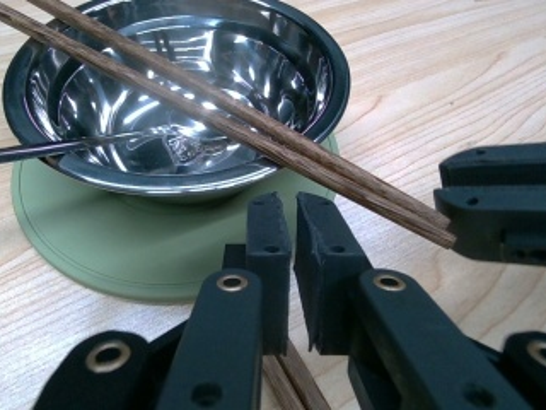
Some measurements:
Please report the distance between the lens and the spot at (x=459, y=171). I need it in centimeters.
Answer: 11.0 cm.
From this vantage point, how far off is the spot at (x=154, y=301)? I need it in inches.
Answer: 5.7 in.
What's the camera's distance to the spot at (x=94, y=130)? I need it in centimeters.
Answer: 16.2 cm.
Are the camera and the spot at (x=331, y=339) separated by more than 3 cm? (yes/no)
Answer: Yes.
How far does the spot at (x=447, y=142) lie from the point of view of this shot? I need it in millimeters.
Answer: 213 mm.
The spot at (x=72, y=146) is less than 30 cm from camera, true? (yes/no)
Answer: Yes.
